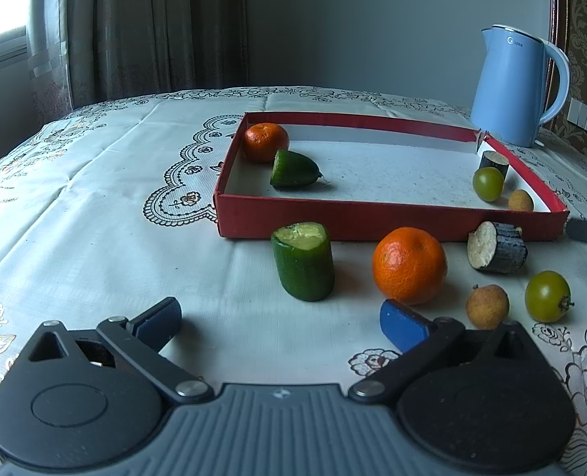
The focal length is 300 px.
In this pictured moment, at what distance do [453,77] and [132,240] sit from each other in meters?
1.24

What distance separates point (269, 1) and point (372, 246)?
4.168ft

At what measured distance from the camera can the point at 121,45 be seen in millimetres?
596

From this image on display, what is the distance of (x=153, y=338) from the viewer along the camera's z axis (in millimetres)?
107

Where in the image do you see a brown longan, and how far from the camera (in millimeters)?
(520, 200), 225 millimeters

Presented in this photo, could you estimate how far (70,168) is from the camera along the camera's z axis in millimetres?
287

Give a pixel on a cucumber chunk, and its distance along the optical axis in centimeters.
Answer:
(304, 261), 15.3 centimeters

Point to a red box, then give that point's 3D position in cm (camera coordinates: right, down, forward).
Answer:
(370, 214), at (4.8, -1.5, 18.5)

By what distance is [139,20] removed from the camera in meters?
0.61

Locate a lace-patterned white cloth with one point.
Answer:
(86, 198)

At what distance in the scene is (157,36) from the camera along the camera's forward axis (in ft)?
2.31

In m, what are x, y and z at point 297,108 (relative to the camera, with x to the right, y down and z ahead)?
(0.008, -0.210, 0.461)

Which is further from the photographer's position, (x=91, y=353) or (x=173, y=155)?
(x=173, y=155)

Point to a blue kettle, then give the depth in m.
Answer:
[512, 89], 0.401 m

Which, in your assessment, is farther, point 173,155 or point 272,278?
point 173,155

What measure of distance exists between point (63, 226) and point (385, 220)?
9.98 inches

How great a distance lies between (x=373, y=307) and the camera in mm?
161

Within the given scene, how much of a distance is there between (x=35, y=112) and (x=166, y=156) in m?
0.66

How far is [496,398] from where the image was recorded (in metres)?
0.05

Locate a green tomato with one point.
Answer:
[547,297]

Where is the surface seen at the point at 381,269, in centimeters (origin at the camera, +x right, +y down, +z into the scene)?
(4.6, 1.7, 15.5)

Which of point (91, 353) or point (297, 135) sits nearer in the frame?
point (91, 353)

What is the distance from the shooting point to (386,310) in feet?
0.44
